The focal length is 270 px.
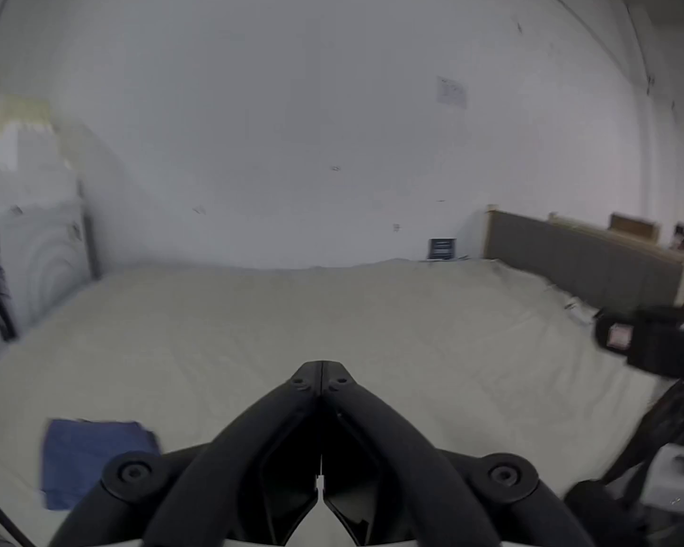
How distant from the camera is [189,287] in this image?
89.0cm

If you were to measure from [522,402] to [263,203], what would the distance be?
1.21 meters

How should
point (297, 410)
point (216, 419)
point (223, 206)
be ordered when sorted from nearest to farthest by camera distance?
1. point (297, 410)
2. point (216, 419)
3. point (223, 206)

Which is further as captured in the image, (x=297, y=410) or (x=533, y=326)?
(x=533, y=326)

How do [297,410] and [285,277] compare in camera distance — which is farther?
[285,277]

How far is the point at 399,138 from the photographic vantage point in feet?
4.05

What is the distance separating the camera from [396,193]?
132.7 cm

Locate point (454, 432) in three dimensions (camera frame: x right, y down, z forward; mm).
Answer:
(209, 296, 418)

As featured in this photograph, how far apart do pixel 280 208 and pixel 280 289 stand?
0.44 meters

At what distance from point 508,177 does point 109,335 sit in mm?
2137

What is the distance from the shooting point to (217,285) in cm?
93.9

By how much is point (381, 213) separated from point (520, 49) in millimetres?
1732

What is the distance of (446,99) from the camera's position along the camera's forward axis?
122.0 centimetres

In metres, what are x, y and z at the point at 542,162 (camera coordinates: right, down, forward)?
(1.531, -0.777, 1.546)

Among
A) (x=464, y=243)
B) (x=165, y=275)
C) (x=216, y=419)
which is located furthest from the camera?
(x=464, y=243)

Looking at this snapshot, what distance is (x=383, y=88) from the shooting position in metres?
1.12

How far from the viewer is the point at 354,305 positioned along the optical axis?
2.894ft

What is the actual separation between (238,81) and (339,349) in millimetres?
1188

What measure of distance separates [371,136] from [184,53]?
3.355 feet

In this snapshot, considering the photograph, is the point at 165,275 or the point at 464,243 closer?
the point at 165,275

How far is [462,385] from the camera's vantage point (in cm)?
53.7

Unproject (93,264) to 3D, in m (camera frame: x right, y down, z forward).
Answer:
(-1.317, -0.009, 1.018)

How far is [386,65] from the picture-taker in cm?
108.0
